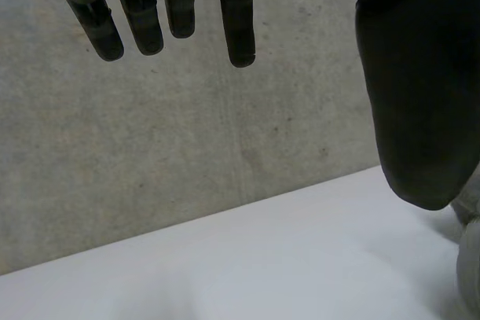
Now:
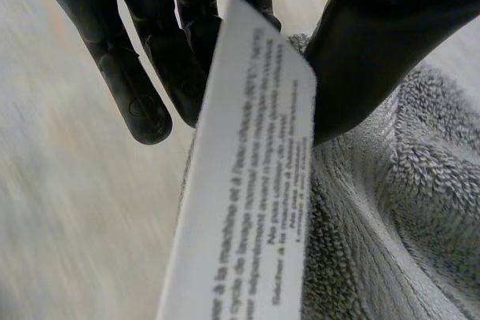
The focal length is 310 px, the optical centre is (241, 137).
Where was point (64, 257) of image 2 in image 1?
out of view
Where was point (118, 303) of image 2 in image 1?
[21, 188]
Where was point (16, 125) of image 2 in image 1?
out of view
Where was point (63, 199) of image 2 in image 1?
out of view
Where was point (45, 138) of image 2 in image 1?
out of view
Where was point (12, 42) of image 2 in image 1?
out of view
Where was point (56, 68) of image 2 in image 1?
out of view
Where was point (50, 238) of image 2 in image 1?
out of view
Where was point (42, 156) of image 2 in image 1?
out of view
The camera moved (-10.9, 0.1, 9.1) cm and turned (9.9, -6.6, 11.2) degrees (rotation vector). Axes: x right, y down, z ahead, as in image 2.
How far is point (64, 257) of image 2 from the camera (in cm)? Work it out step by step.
Match in image 1: out of view, so can't triangulate
Estimated depth ≈ 47.0 cm
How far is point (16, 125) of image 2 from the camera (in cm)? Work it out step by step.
Match in image 1: out of view, so can't triangulate
Estimated depth ≈ 47.3 cm
